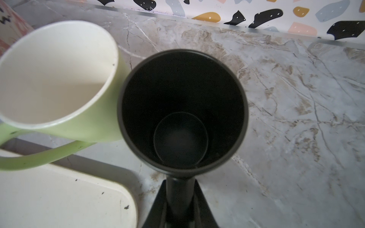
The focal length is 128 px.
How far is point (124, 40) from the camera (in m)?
0.233
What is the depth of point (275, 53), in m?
0.225
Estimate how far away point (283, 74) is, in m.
0.210
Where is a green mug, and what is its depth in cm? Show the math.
Pixel: (59, 79)
Opposite edges: (65, 21), (65, 156)
Span in the image = 156 - 21 = 135 px
Real span: about 11.4 cm
Depth = focal length * real span / span in the image = 128 * 11.4 / 135 = 10.8 cm
